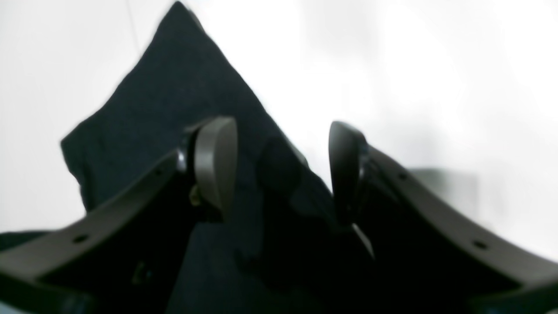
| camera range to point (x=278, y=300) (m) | 0.158 |
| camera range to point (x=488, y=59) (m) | 0.122 |
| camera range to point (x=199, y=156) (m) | 0.082 |
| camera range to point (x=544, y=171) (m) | 0.112 |
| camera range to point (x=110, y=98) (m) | 0.219 |
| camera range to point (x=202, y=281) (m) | 0.180 |
